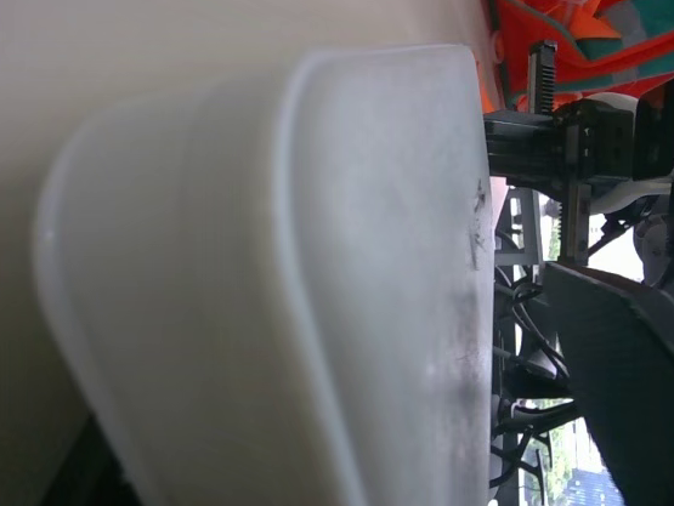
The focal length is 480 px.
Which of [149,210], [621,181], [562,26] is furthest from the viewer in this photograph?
[562,26]

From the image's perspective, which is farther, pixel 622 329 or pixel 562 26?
pixel 562 26

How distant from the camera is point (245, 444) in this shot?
2.32 inches

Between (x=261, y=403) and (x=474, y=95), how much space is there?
0.12m

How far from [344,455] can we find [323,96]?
0.05 meters

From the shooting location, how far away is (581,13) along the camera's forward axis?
35.3cm

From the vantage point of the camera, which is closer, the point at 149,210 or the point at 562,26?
the point at 149,210

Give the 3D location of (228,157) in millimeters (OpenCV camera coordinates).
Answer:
(-13, -12, 58)

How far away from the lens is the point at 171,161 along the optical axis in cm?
6.0

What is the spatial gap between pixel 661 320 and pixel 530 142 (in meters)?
0.20

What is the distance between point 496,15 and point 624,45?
3.95 inches

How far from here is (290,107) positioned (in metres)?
0.06

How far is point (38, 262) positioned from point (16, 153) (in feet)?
0.06

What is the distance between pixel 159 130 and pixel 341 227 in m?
0.03

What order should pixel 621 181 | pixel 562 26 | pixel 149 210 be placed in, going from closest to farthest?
1. pixel 149 210
2. pixel 621 181
3. pixel 562 26

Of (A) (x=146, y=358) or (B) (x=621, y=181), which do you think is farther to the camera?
(B) (x=621, y=181)

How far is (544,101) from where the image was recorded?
273mm

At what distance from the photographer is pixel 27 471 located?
69mm

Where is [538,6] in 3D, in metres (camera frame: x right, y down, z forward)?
(0.157, -0.193, 0.364)

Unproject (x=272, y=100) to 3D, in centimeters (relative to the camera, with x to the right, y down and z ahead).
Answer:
(-0.8, -1.9, 6.1)

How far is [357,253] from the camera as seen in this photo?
2.66 inches

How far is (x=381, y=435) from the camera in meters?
0.07

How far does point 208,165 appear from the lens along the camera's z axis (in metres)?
0.06
